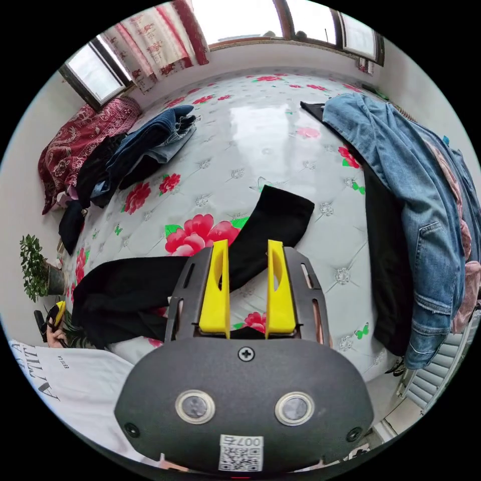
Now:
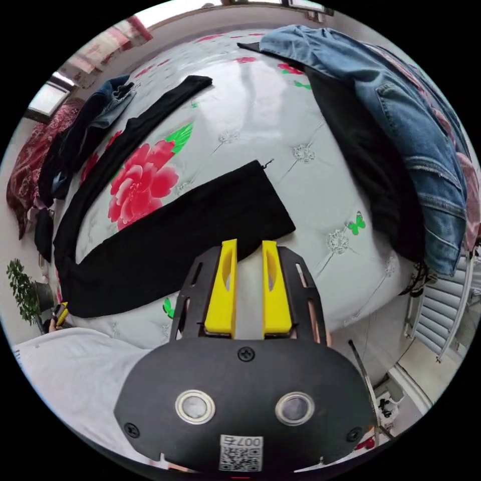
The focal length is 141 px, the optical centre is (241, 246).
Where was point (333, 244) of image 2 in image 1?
[342, 345]
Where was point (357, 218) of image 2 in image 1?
[364, 327]
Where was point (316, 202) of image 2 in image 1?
[340, 317]
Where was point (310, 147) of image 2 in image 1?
[349, 270]
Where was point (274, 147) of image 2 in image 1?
[323, 267]
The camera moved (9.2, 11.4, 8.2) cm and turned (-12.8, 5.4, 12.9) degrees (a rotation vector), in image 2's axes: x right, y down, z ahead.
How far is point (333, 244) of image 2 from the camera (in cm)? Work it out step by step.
Match in image 1: (342, 345)
Lens distortion: too large to triangulate
Depth ≈ 19.2 cm
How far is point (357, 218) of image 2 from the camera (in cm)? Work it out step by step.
Match in image 1: (364, 327)
Lens distortion: too large to triangulate
Depth ≈ 18.7 cm
